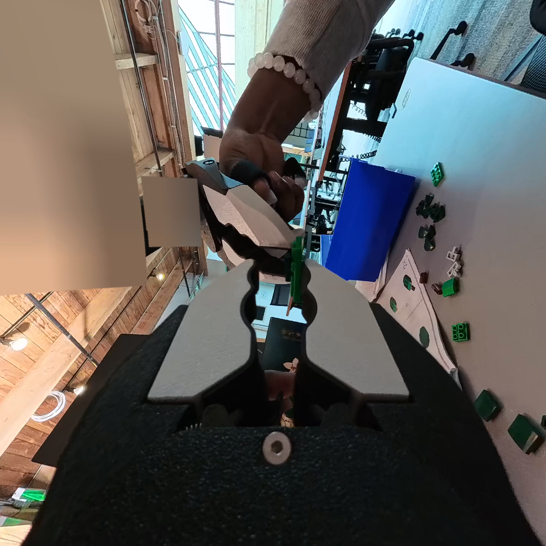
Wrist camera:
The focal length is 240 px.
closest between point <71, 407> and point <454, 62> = point <71, 407>
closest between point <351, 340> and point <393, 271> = point <351, 340>
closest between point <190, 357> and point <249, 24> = point <190, 357>
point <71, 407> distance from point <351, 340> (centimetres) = 70.4
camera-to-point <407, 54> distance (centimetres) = 170.0
